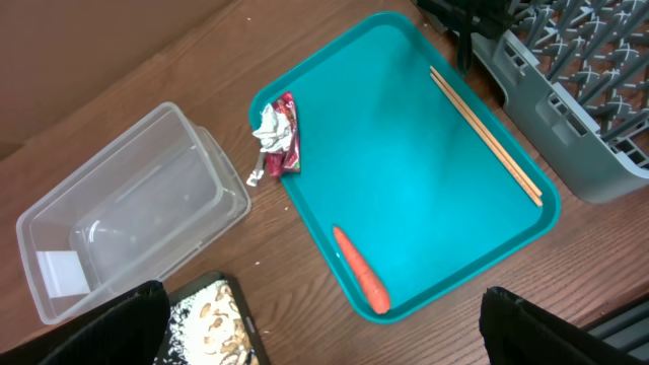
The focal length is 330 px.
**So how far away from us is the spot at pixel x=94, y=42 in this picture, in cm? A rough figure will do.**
59

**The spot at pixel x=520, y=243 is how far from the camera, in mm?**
405

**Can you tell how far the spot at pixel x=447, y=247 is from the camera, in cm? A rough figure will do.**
44

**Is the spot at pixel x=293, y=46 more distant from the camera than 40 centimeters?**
yes

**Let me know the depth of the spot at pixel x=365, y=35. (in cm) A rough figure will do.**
54

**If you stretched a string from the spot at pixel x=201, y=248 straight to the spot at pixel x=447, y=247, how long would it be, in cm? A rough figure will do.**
37

